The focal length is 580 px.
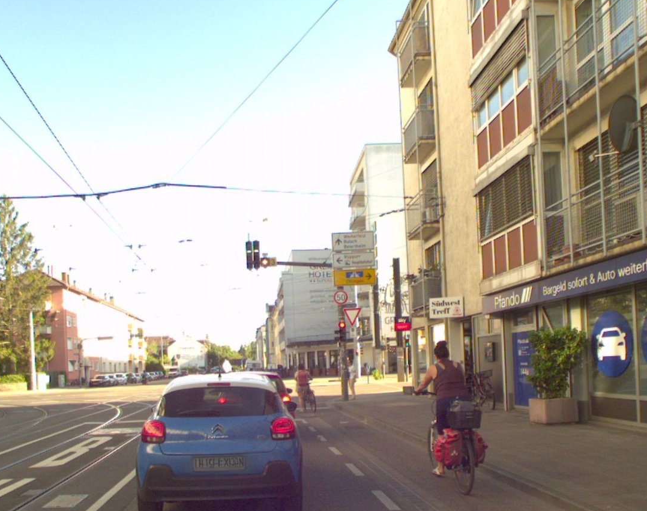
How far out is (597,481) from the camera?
6.40m

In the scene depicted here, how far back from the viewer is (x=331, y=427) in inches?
563

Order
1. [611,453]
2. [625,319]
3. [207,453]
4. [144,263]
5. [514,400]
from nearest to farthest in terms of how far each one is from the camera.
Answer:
[207,453], [611,453], [625,319], [514,400], [144,263]

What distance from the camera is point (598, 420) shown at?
11.3 metres

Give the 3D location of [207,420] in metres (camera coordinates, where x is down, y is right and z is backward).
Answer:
(1.59, -1.15, -5.47)

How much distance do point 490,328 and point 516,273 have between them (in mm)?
3374

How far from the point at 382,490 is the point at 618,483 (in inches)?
101

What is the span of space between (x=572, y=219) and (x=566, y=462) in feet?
19.6

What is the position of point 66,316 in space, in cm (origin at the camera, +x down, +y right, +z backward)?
(715, -3128, -6809)

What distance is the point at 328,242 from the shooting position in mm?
23809

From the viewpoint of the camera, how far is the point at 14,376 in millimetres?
55389

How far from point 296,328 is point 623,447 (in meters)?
66.0

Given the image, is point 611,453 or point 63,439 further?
point 63,439

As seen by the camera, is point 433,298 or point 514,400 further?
point 433,298

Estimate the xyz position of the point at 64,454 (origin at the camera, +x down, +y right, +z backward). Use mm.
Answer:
(3618, -4845, -10020)

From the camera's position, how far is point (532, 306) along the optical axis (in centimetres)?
1407

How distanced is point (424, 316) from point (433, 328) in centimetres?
205

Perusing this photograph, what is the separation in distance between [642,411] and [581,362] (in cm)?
181

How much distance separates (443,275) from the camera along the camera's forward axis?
19.5 meters

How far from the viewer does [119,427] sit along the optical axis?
14518 mm

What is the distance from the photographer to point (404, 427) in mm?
12362

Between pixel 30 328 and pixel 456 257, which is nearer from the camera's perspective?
pixel 456 257

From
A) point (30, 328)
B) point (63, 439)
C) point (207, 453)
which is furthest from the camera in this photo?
point (30, 328)
